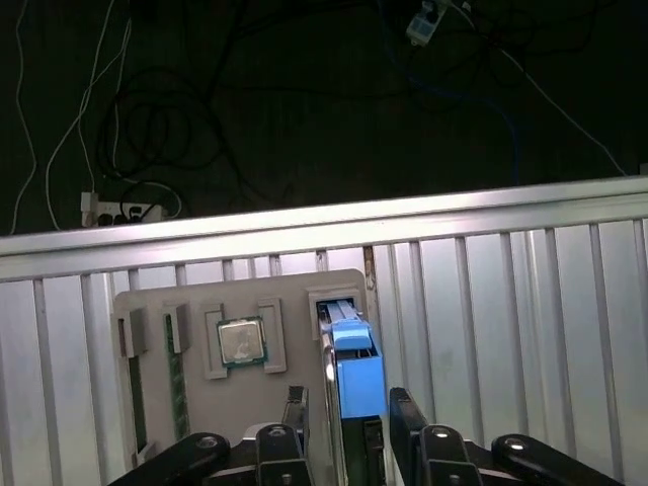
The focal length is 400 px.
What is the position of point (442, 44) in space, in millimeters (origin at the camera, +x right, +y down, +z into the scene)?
(350, -602, 1171)

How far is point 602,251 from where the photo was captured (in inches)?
13.59

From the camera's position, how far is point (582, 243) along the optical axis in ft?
1.131

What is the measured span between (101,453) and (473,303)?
0.338 m

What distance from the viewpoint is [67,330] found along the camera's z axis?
0.331 meters

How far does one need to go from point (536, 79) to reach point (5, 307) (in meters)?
1.354

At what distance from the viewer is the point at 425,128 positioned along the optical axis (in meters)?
1.170

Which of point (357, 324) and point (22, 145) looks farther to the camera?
point (22, 145)

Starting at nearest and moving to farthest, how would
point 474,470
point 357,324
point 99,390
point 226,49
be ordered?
point 474,470 < point 357,324 < point 99,390 < point 226,49

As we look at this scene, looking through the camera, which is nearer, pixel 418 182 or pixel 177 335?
pixel 177 335

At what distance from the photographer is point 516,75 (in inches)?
46.41

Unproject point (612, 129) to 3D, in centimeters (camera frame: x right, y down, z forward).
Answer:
(86.2, -35.7, 118.6)

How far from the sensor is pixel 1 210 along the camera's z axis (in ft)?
3.806

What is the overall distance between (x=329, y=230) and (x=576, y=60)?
1.256 meters

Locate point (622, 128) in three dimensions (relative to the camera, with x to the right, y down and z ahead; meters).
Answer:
(0.893, -0.360, 1.186)

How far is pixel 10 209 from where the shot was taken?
3.811 feet

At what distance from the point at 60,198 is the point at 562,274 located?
1.288 meters

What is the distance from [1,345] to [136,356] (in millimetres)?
118

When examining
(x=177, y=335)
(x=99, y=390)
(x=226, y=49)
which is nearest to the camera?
(x=177, y=335)

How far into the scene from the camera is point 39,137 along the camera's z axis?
1165mm

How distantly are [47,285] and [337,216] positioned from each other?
0.249 metres

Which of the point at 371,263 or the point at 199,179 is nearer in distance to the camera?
the point at 371,263

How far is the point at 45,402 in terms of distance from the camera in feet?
1.084
